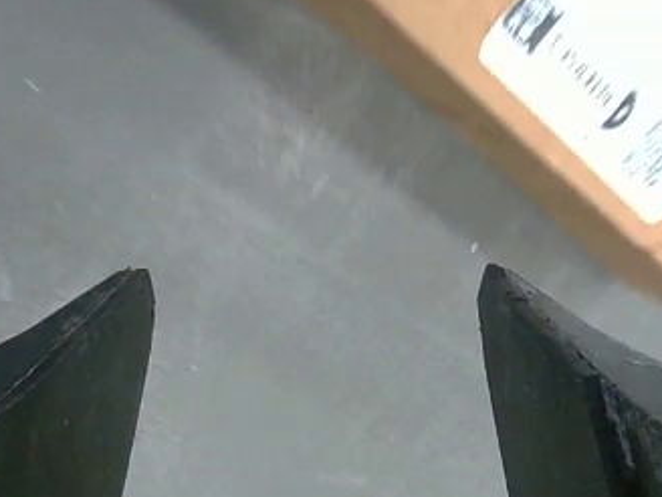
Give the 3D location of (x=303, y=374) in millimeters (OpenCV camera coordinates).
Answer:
(-10, 45, 289)

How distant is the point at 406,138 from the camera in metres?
0.265

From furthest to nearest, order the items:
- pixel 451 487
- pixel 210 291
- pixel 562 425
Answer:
pixel 451 487 → pixel 210 291 → pixel 562 425

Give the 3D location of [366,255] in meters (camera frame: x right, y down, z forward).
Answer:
(0.012, 0.002, 0.277)

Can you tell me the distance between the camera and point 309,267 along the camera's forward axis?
0.273 m

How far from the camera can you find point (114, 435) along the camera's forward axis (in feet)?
0.417

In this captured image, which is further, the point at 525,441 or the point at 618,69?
the point at 618,69

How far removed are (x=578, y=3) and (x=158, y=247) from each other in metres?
0.145

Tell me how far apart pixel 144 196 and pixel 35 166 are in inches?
1.33

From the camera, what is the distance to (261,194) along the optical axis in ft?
0.841

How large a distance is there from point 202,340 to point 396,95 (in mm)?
105

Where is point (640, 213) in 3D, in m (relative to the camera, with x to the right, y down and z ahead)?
(0.082, -0.010, 0.211)

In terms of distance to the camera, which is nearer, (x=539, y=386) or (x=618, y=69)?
(x=539, y=386)

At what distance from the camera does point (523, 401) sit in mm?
121

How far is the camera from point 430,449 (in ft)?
1.056

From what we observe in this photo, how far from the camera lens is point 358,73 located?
251 mm

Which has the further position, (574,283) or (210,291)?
(574,283)

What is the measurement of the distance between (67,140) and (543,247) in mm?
177

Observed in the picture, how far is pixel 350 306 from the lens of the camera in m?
0.284

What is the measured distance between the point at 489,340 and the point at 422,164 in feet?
0.437

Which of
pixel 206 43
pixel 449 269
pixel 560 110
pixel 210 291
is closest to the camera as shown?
pixel 560 110

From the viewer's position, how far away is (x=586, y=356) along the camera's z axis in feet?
0.330

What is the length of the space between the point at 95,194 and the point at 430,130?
112 millimetres
